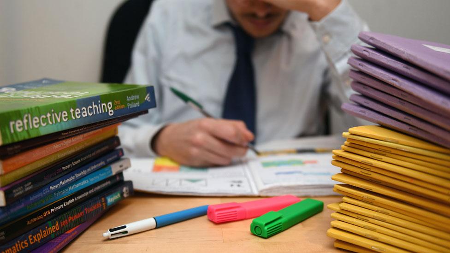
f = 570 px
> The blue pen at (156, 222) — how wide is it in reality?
0.5 inches
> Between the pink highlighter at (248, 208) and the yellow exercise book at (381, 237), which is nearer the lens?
The yellow exercise book is closer.
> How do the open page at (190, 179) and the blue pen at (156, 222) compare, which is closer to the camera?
The blue pen is the nearer one.
